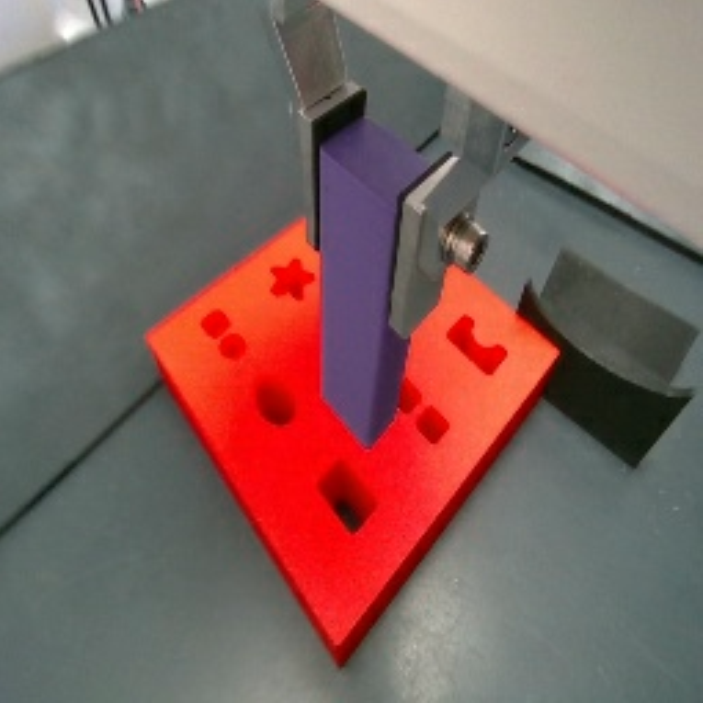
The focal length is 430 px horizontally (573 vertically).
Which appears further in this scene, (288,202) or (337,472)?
(288,202)

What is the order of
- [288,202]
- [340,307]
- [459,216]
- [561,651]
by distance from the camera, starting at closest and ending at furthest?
[459,216] → [340,307] → [561,651] → [288,202]

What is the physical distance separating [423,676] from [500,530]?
0.096 meters

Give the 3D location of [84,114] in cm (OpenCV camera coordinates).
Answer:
(-21.5, -14.3, 34.0)

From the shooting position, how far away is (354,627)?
0.789 ft

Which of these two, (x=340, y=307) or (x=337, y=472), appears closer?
(x=340, y=307)

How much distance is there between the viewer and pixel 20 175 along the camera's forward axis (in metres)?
0.316

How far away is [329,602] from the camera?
244 millimetres

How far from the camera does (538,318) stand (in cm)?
33.8

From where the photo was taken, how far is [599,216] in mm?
492

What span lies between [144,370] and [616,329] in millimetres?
417

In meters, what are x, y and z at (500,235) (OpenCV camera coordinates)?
(0.163, -0.095, 0.476)

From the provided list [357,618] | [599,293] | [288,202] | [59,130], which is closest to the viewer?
[357,618]

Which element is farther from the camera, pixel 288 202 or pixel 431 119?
pixel 431 119

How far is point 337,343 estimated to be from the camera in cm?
17.4

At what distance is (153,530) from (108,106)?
260 millimetres

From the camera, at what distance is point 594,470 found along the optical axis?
33.9 centimetres

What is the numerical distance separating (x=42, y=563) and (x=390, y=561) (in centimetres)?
24.9

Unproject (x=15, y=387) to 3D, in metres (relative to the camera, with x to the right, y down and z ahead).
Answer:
(-0.251, 0.020, 0.313)

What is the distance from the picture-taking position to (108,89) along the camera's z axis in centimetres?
35.0

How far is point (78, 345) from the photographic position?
33.7 cm

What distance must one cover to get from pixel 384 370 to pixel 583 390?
243 mm

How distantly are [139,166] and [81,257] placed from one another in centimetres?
7.6
